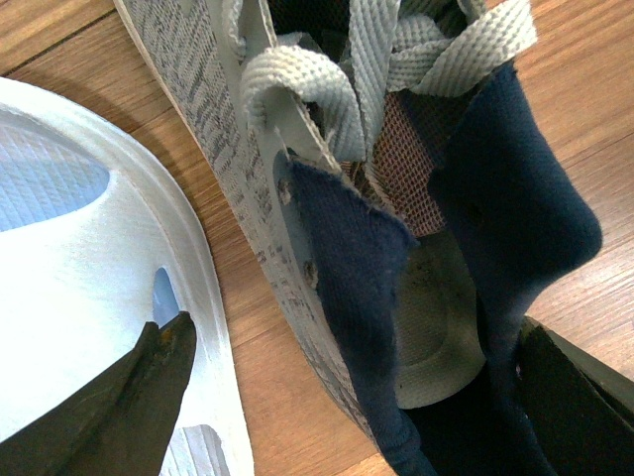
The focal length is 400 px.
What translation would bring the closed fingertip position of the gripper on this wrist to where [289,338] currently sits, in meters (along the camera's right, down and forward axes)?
(-0.021, 0.023, 0.082)

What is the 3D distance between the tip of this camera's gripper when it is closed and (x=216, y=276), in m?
0.084

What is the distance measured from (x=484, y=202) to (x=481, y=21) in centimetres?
2.8

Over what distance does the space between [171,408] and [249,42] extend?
0.248 feet

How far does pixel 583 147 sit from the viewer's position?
170 mm

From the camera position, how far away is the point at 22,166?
131mm

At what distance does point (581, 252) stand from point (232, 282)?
136mm

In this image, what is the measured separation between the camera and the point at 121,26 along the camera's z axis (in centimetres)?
13.3

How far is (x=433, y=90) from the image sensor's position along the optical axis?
2.65 inches

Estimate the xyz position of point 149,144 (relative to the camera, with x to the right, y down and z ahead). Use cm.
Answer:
(-6.2, -3.7, 14.7)

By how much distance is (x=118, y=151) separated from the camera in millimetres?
131

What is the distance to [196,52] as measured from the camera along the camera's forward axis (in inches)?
3.32

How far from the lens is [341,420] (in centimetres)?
20.6

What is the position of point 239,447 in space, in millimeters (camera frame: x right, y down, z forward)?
(-37, 97, 187)

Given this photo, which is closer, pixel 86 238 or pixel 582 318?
pixel 86 238

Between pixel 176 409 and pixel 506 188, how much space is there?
0.082 metres

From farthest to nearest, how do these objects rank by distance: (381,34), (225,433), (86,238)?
1. (225,433)
2. (86,238)
3. (381,34)

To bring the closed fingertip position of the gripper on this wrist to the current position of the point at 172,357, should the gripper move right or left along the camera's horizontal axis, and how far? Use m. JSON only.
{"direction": "left", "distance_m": 0.039}

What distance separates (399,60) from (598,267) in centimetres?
18.7

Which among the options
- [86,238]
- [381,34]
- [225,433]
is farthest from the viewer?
[225,433]

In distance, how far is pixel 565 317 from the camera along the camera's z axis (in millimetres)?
205

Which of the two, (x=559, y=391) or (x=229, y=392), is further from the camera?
(x=229, y=392)

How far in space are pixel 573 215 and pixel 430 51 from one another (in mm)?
35

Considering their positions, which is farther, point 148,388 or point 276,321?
point 276,321

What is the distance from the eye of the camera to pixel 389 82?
70mm

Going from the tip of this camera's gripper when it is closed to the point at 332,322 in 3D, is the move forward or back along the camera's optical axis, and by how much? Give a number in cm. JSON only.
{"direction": "back", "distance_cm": 4.3}

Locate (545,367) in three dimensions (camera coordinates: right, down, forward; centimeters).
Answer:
(4.9, 2.6, 8.4)
